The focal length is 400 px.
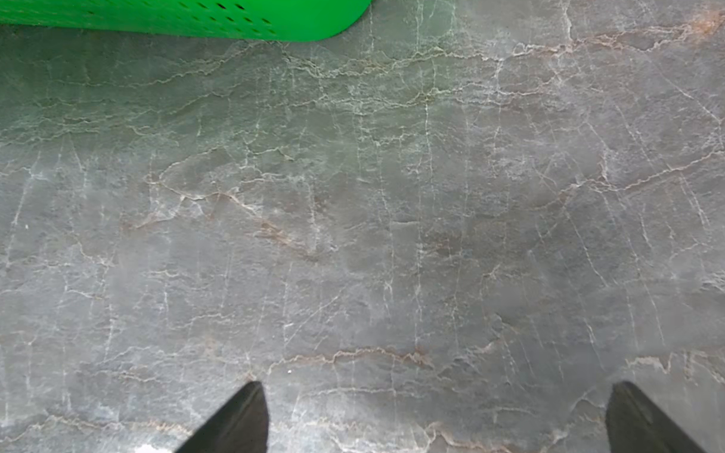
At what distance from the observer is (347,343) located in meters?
0.172

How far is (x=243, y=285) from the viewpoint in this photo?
185 mm

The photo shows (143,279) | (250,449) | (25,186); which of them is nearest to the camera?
(250,449)

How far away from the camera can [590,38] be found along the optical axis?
163 millimetres

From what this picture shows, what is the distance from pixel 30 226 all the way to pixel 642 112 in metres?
0.279

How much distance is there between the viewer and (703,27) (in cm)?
15.2

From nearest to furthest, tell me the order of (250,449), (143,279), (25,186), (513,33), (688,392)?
1. (250,449)
2. (688,392)
3. (513,33)
4. (143,279)
5. (25,186)

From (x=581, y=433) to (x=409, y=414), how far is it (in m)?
0.065

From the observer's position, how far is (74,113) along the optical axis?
21.6cm

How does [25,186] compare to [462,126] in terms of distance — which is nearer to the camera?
[462,126]

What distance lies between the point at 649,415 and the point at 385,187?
0.395 feet

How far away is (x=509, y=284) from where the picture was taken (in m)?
0.159

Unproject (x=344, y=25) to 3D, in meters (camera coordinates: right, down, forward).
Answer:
(-0.008, -0.087, 0.183)

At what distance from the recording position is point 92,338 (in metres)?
0.197

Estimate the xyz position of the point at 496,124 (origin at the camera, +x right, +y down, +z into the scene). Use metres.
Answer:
(0.060, -0.042, 0.168)

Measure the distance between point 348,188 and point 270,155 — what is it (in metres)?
0.039

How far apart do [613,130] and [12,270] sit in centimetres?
27.1

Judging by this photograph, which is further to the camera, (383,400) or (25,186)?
(25,186)

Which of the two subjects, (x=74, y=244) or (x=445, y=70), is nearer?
(x=445, y=70)

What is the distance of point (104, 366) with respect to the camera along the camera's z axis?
0.638 feet

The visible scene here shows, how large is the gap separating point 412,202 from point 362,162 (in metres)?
0.029

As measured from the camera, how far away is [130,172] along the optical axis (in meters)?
0.205

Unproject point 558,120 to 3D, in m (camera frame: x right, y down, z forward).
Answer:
(0.087, -0.044, 0.162)
